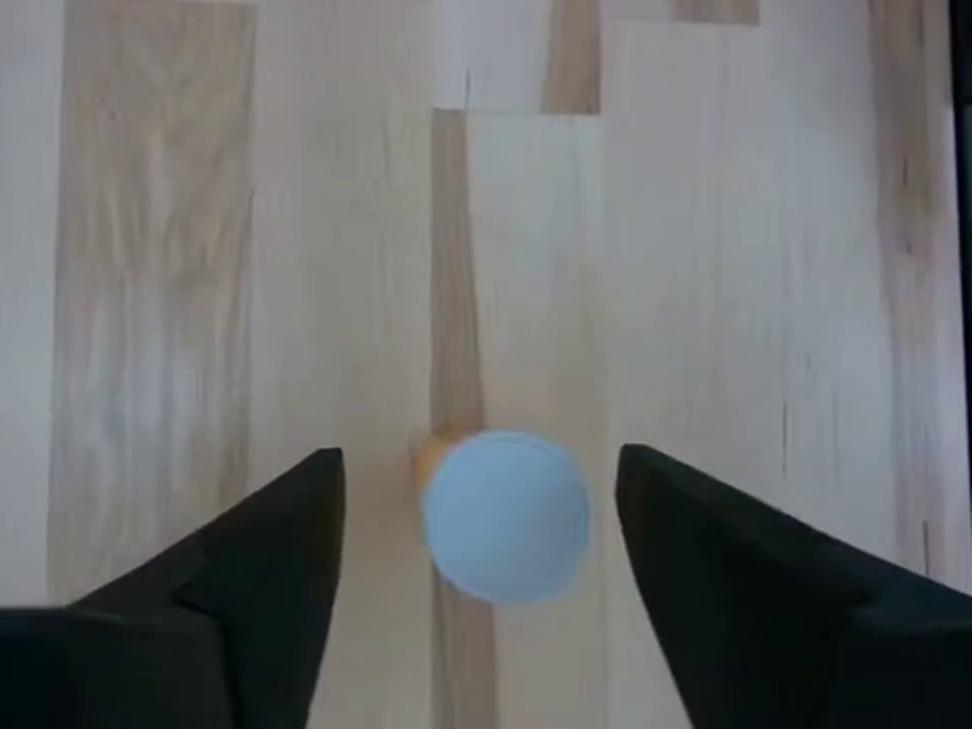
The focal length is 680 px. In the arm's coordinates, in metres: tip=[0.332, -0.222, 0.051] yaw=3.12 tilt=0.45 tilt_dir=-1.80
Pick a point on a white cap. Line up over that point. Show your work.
White cap: pixel (510, 519)
Going straight down, the gripper lands at: (481, 478)
Error right in the image ≈ 0.004 m
Error up in the image ≈ -0.006 m
Image right, in the arm's axes = (cos(yaw), sin(yaw)) = (cos(3.12), sin(3.12)) = (-1.000, 0.022)
Image up, in the arm's axes = (-sin(yaw), cos(yaw)) = (-0.022, -1.000)
Move = error right * image right + error up * image up = 0.004 * (-1.000, 0.022) + (-0.006) * (-0.022, -1.000) = (-0.004, 0.006) m
Target = tip + move = (0.332, -0.222) + (-0.004, 0.006) = (0.328, -0.216) m
Length of the move = sqrt((-0.004)^2 + 0.006^2) = 0.007 m
Already lined up (within 0.02 m)? 0.007 < 0.02, so yes
